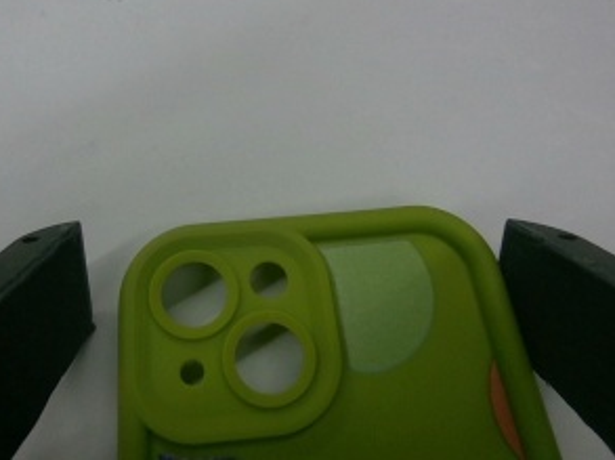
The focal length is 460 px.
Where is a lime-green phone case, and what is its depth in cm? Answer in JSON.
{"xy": [357, 295], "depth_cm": 9.2}
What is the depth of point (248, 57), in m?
0.13
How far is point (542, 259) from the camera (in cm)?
7.6
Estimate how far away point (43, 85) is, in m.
0.13
